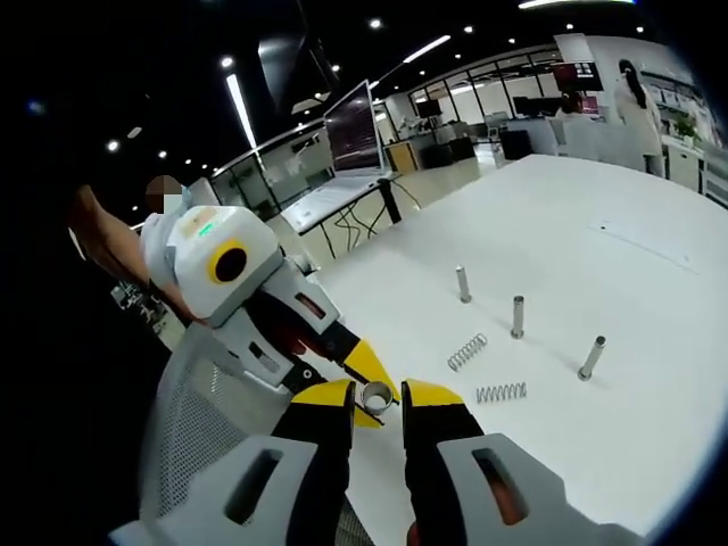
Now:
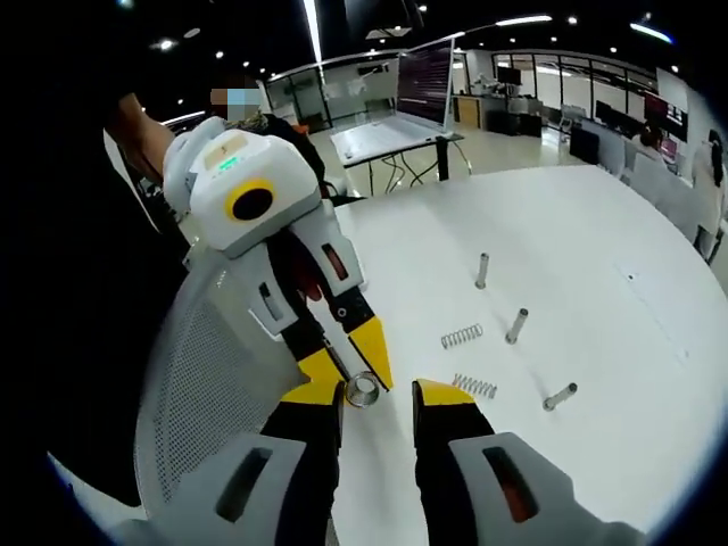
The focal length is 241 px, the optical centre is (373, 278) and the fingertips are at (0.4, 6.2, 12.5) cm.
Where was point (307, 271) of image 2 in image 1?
[289, 323]
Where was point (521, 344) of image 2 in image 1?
[530, 333]
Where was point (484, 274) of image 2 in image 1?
[465, 288]
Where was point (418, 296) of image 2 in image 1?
[407, 331]
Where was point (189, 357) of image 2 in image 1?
[185, 443]
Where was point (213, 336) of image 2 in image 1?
[205, 419]
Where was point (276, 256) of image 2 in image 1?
[257, 317]
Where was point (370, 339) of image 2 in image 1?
[364, 361]
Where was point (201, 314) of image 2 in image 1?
[190, 398]
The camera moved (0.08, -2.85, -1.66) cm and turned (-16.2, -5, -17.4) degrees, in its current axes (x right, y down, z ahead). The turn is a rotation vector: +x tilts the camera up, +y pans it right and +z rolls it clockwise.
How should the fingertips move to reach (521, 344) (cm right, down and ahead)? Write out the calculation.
Same point in image 1: (530, 333)
Lens distortion: too large to triangulate
Depth by eye: about 25.6 cm
Right of the camera: about 18.7 cm
Down from the camera: about 8.4 cm
From the fingertips = (right, down, depth) - fingertips = (18.7, 8.4, 25.6) - (0.4, 6.2, 12.5) = (18.3, 2.2, 13.1) cm
If I closed now, would that point be between the fingertips? no
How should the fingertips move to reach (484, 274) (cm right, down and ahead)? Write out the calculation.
Same point in image 1: (465, 288)
Lens distortion: too large to triangulate
Depth by eye: about 31.4 cm
Right of the camera: about 15.5 cm
Down from the camera: about -0.5 cm
From the fingertips = (right, down, depth) - fingertips = (15.5, -0.5, 31.4) - (0.4, 6.2, 12.5) = (15.1, -6.7, 18.9) cm
If I closed now, would that point be between the fingertips? no
